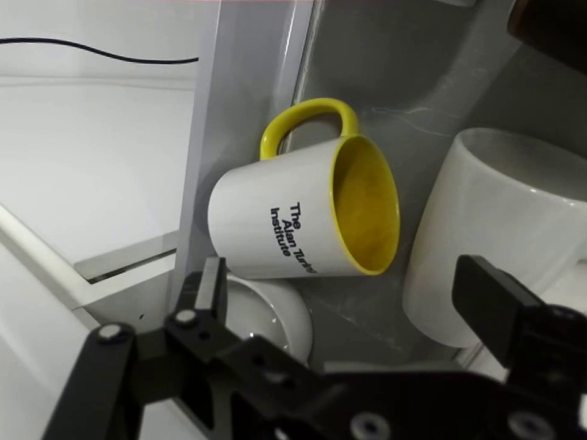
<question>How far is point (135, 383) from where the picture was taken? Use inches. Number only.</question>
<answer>3.9</answer>
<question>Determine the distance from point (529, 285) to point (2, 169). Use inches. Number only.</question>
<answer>17.4</answer>
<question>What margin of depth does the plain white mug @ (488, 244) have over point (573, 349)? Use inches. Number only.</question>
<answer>3.6</answer>
